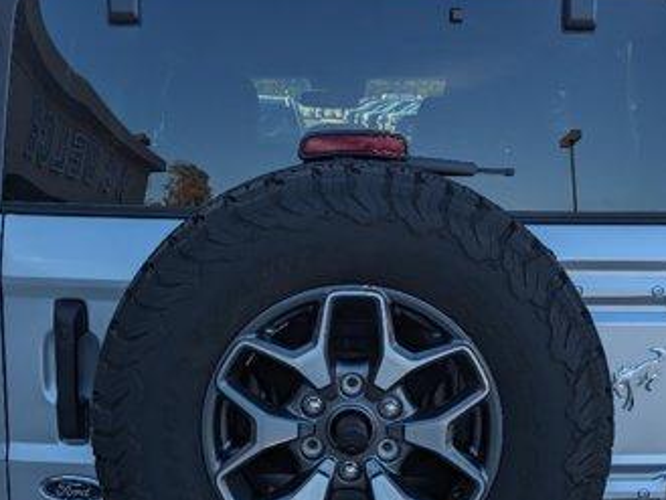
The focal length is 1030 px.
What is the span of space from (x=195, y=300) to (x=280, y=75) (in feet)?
2.30

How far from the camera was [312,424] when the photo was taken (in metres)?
1.98

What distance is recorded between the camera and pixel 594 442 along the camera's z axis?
193cm

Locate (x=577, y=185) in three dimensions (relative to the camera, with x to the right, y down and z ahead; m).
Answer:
(0.54, -0.14, 2.33)

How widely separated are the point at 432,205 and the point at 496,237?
134 mm

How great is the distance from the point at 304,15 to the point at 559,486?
117 cm

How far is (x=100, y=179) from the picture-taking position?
2.27 meters

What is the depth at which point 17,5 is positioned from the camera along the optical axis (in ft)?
7.62

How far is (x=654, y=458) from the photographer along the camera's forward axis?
2276 mm

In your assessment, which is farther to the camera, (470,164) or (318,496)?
(470,164)

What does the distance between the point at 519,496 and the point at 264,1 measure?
1.22 m

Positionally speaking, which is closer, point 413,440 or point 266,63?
point 413,440

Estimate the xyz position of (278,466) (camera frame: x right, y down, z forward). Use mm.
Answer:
(-111, 442, 2076)

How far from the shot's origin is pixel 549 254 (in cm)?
196

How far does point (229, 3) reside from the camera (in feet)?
7.71

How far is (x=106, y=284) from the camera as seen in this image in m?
2.17

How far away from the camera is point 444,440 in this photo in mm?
1956

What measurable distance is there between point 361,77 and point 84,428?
100 centimetres

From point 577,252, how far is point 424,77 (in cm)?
52

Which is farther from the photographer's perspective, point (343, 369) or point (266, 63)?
point (266, 63)

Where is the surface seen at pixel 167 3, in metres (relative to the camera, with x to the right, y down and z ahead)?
(-0.37, -0.55, 2.33)
